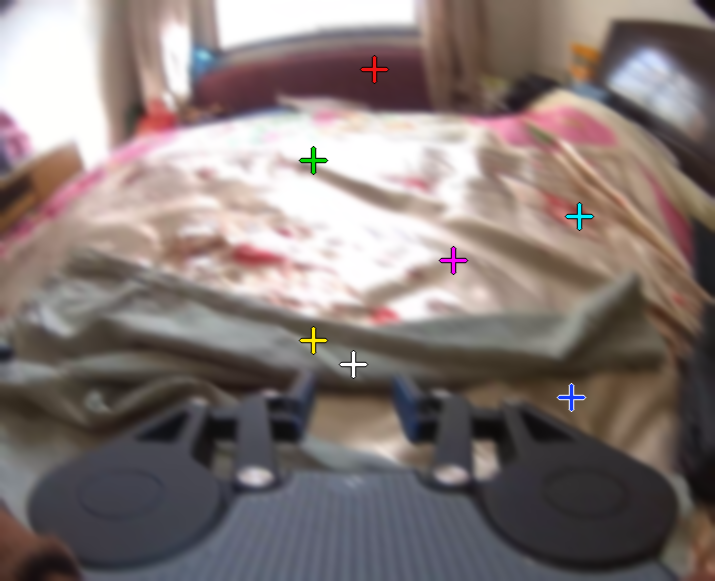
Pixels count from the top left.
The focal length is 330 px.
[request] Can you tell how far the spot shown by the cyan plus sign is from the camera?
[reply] From the viewpoint of this photo, the spot shown by the cyan plus sign is 0.429 m away.
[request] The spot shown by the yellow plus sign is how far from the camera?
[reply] The image puts the spot shown by the yellow plus sign at a depth of 0.262 m.
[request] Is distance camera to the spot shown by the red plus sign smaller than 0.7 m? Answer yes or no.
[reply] No
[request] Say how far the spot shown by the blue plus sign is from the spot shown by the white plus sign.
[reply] The Euclidean distance from the spot shown by the blue plus sign to the spot shown by the white plus sign measures 0.178 m.
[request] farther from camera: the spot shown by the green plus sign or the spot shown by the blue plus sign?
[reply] Of the spot shown by the green plus sign and the spot shown by the blue plus sign, the more remote from the camera is the spot shown by the green plus sign.
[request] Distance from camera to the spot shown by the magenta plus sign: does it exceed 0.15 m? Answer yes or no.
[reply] Yes
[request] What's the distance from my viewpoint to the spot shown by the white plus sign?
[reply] From the lens, the spot shown by the white plus sign is about 0.245 m away.
